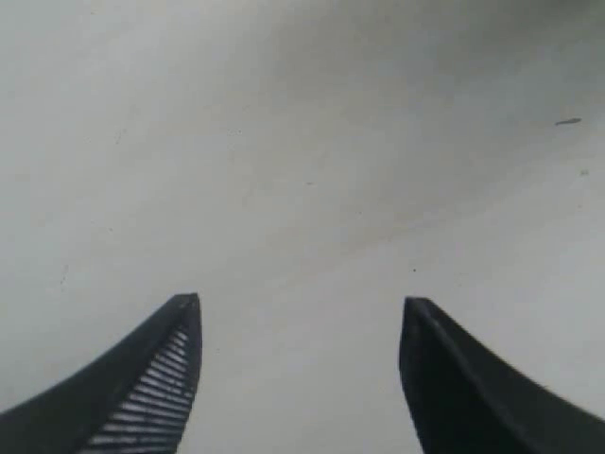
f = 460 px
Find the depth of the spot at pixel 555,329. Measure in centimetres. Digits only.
29.6
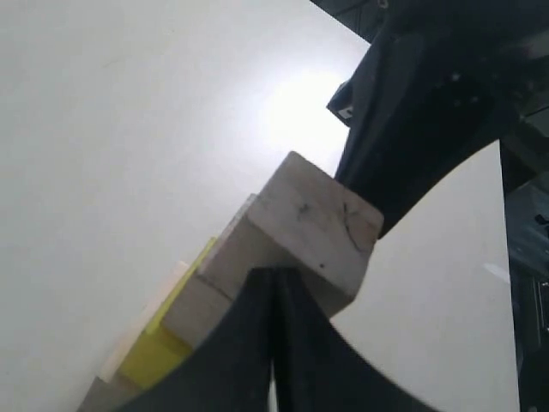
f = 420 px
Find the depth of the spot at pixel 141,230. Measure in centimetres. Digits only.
36.6
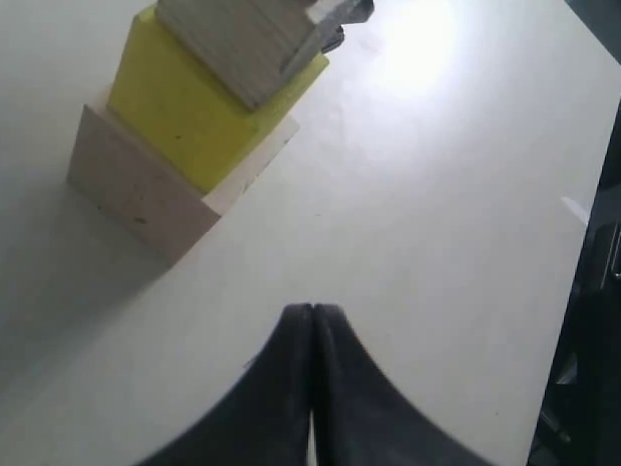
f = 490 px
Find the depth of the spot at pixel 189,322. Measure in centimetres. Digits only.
29.2
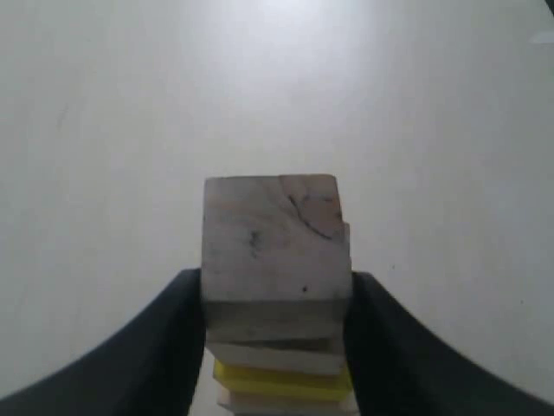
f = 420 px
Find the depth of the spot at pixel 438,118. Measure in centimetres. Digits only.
43.5
